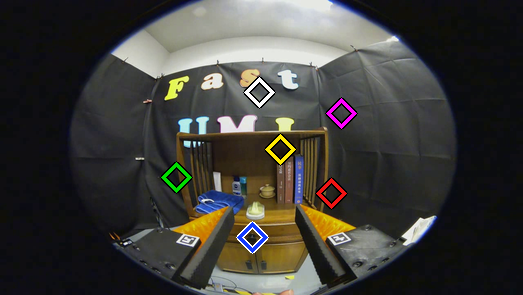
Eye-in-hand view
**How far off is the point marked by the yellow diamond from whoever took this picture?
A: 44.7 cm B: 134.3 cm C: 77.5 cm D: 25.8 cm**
C: 77.5 cm

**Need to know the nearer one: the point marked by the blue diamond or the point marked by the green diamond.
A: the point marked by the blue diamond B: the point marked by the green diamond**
A: the point marked by the blue diamond

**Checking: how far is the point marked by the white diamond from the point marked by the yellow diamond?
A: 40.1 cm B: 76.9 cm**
B: 76.9 cm

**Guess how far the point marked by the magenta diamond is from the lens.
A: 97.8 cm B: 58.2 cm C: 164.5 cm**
A: 97.8 cm

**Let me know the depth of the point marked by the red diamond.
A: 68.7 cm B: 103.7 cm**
B: 103.7 cm

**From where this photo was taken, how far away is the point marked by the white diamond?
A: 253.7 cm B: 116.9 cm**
B: 116.9 cm

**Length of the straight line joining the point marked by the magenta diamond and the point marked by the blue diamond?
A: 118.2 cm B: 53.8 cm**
A: 118.2 cm

